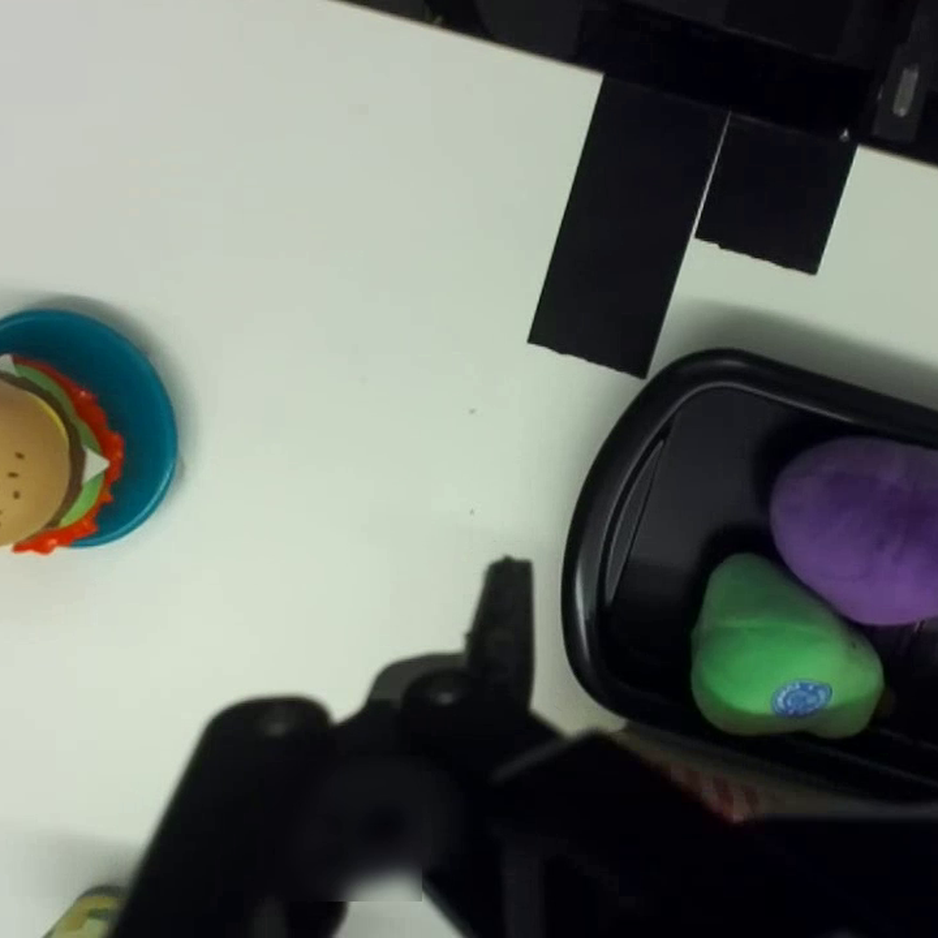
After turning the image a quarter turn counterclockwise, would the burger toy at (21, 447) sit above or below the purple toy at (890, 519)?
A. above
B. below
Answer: B. below
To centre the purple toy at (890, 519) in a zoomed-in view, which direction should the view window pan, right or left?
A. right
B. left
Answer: A. right
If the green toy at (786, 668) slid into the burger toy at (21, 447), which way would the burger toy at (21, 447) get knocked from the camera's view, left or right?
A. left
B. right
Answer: A. left
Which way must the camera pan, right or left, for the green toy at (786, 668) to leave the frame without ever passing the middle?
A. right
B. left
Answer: B. left
